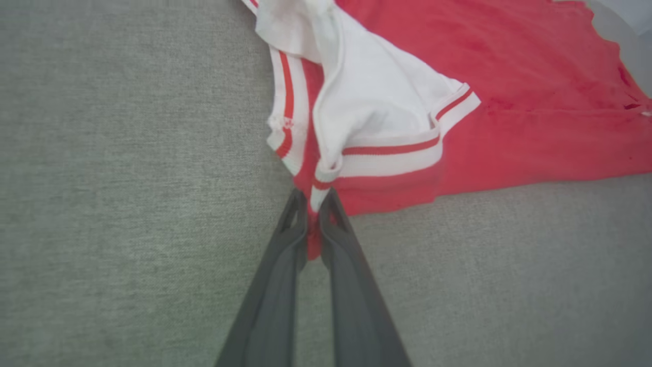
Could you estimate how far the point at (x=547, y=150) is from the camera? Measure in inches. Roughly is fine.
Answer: Approximately 7 inches.
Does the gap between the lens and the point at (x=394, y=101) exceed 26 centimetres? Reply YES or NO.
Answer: NO
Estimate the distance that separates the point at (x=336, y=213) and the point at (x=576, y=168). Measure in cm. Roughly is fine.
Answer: Around 22 centimetres, point to point.
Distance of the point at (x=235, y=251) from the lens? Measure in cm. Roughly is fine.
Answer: Around 13 centimetres.
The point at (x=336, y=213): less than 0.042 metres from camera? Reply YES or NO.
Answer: NO
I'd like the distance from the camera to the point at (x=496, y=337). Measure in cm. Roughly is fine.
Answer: 15 centimetres or so.
